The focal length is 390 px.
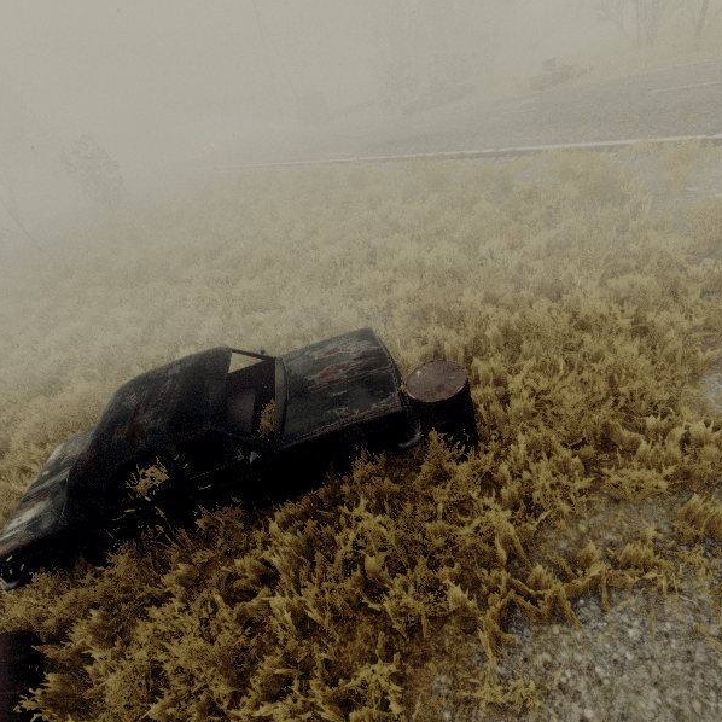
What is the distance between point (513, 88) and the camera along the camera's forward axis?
65.2ft

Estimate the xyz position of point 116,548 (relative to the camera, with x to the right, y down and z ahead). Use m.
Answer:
(-2.41, 1.85, 3.84)

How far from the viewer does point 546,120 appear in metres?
11.6

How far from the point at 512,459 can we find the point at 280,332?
4170 mm

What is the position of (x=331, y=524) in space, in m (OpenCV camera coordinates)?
(-0.28, 1.58, 3.73)

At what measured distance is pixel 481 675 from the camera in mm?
2511

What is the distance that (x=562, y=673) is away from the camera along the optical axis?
240cm

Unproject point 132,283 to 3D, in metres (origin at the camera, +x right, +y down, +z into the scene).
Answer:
(-6.90, -2.35, 11.84)

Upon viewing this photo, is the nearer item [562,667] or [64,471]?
[562,667]

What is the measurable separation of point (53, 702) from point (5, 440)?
5099 mm

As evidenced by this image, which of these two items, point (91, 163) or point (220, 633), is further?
point (91, 163)

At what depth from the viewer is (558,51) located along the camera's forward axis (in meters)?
28.1

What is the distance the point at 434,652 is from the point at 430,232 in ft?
23.6

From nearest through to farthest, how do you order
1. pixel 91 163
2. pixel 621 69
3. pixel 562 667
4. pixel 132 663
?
1. pixel 562 667
2. pixel 132 663
3. pixel 621 69
4. pixel 91 163

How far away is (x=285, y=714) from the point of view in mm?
2454

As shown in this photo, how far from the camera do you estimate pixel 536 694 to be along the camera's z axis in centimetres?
236

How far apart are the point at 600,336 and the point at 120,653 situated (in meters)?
5.53

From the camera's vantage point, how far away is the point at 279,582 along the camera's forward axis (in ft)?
11.3

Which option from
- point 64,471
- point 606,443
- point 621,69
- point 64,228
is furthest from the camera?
point 64,228

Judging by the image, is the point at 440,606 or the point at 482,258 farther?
the point at 482,258
